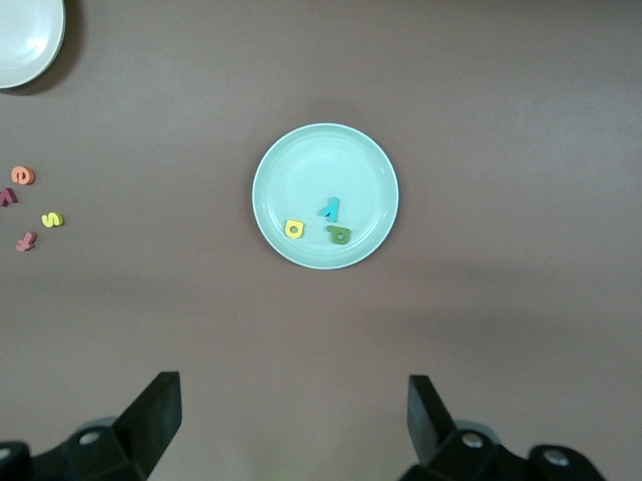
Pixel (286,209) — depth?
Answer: 55.1 centimeters
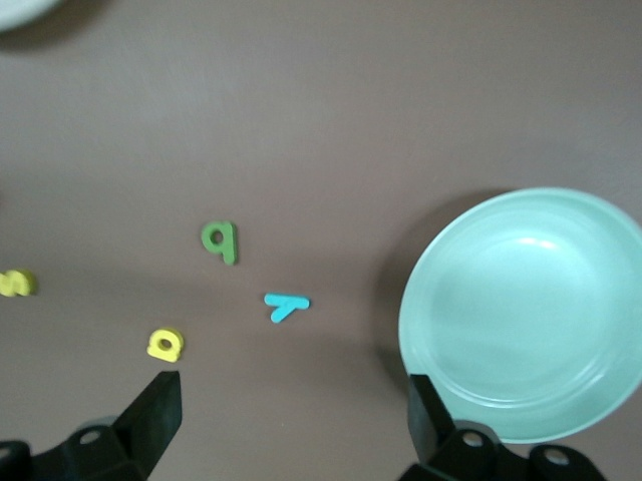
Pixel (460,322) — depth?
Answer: 30.8 centimeters
